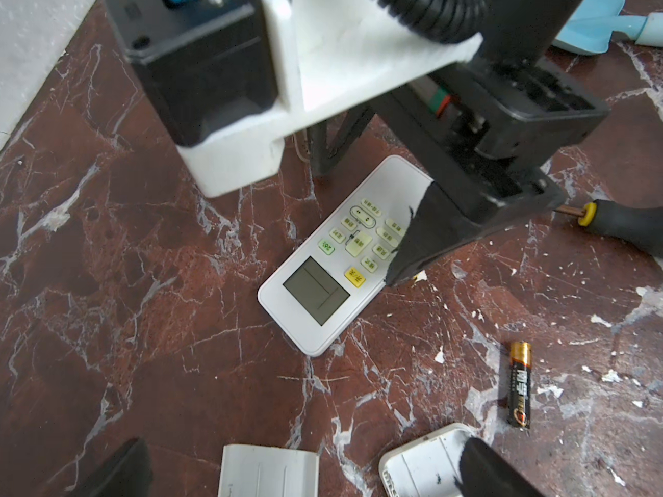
**Seen in this image, does the white remote lie left or right of the gripper?**
right

**Which sideways move, left or right, gets the gripper away from the black-and-orange battery?**
left

**To reach the black-and-orange battery, which vertical direction in the picture must the white remote travel?**
down

